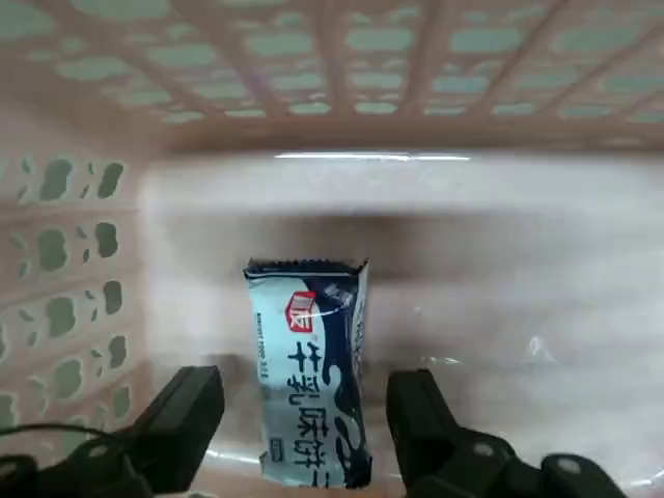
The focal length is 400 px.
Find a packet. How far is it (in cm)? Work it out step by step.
Pixel: (307, 303)
Edges: (258, 374), (360, 373)
Size in pixels = √((360 − 258)² + (374 − 373)²) = 102 px
Real size ≈ 3.9 cm
Distance from the camera = focal length × real size ÷ size in pixels = 400 × 3.9 ÷ 102 = 15.3 cm
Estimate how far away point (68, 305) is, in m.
0.134
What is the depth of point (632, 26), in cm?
7.7
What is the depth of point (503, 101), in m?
0.120
